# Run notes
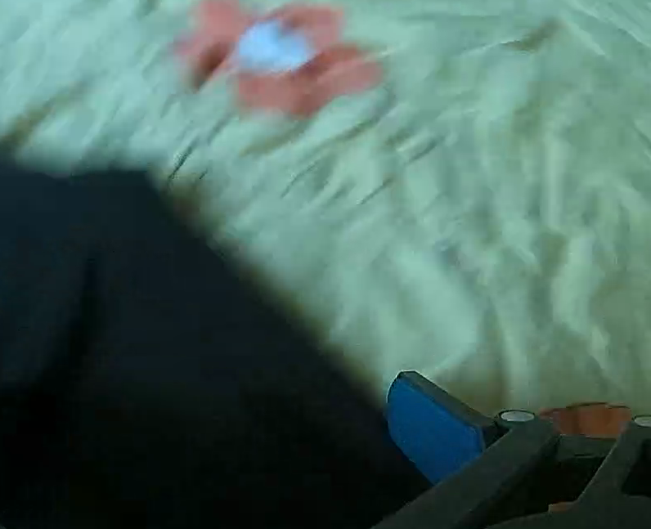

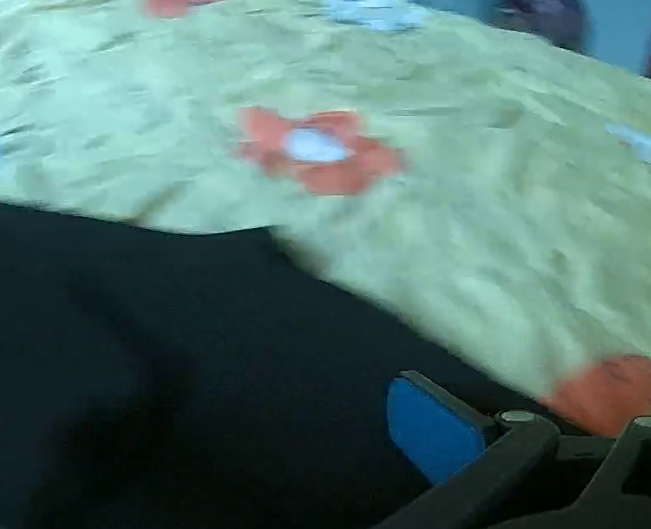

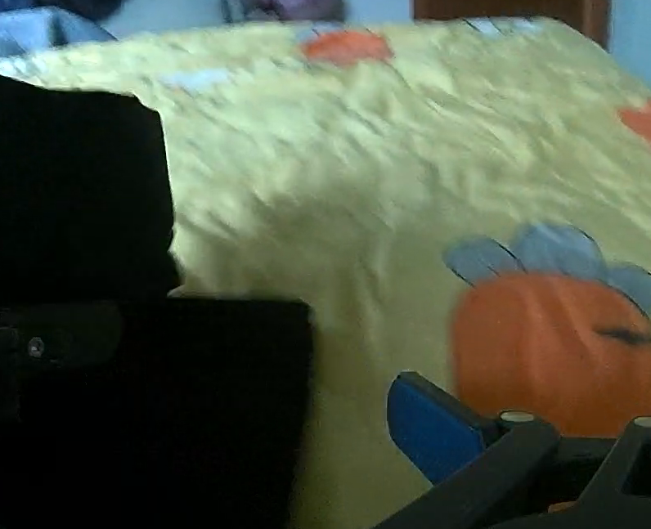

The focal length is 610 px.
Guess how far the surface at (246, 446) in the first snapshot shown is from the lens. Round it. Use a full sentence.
The depth of the surface at (246, 446) in the first snapshot shown is 0.12 m.
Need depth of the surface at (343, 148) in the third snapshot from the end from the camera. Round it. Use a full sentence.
Relative to the camera, the surface at (343, 148) in the third snapshot from the end sits at a depth of 0.22 m.
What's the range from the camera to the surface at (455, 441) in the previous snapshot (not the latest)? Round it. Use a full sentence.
The depth of the surface at (455, 441) in the previous snapshot (not the latest) is 0.11 m.
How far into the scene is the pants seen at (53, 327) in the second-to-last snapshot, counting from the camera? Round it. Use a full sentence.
Looking through the camera, the pants seen at (53, 327) in the second-to-last snapshot is about 0.17 m away.
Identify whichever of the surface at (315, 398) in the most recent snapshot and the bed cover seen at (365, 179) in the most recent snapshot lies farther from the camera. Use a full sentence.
Seen from the camera, of the surface at (315, 398) in the most recent snapshot and the bed cover seen at (365, 179) in the most recent snapshot the further one is the bed cover seen at (365, 179) in the most recent snapshot.
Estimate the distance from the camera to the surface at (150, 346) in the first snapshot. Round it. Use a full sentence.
The surface at (150, 346) in the first snapshot lies at roughly 0.13 m from the camera.
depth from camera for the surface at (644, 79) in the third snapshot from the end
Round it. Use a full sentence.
From where the picture was taken, the surface at (644, 79) in the third snapshot from the end is about 0.32 m away.
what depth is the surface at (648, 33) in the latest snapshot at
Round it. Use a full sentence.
The distance between the lens and the surface at (648, 33) in the latest snapshot is 1.04 m.
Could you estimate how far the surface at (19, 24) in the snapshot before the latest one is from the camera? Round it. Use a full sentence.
Measured from the camera, the surface at (19, 24) in the snapshot before the latest one is 0.42 m away.
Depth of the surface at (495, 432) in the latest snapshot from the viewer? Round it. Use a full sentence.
The distance between the lens and the surface at (495, 432) in the latest snapshot is 0.10 m.
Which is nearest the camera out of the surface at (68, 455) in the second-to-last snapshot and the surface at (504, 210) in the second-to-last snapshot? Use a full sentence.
From the camera's viewpoint, the closer of the surface at (68, 455) in the second-to-last snapshot and the surface at (504, 210) in the second-to-last snapshot is the surface at (68, 455) in the second-to-last snapshot.
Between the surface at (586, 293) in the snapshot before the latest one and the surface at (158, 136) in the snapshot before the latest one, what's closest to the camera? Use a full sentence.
Of the surface at (586, 293) in the snapshot before the latest one and the surface at (158, 136) in the snapshot before the latest one, the camera is closer to the surface at (586, 293) in the snapshot before the latest one.
